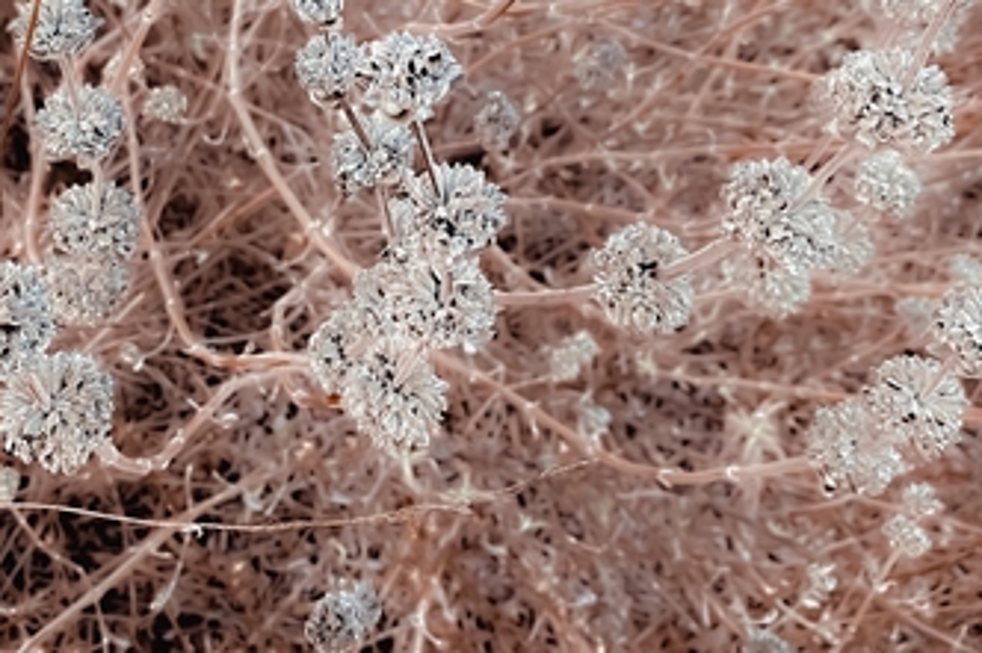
Q: What's the camera depth reading for the flower head cluster near column 427, row 299? Use centimetres. Leave out the unit.
A: 33.1
Q: Distance between the flower head cluster near column 427, row 299 and the spot at pixel column 761, row 190 please
Use centimetres. Leave out the unit.
A: 6.7
Q: From the camera, how far is the spot at pixel column 439, row 267? Use centimetres. Leave out the unit.
A: 33.1
